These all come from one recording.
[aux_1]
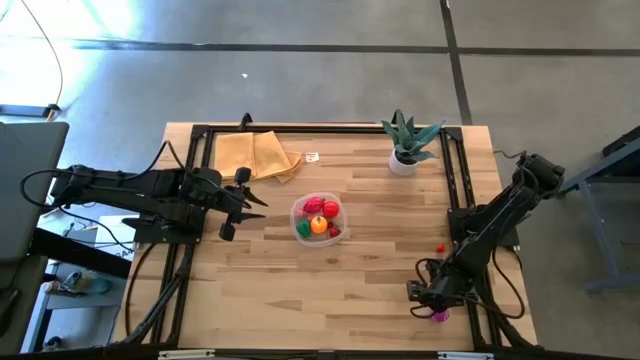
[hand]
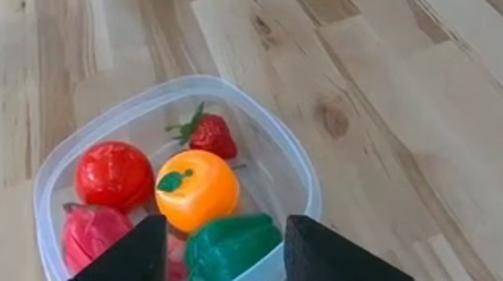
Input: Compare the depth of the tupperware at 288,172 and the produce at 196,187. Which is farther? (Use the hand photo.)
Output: The tupperware lies farther out.
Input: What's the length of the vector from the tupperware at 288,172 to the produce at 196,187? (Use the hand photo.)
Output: That's roughly 91 mm.
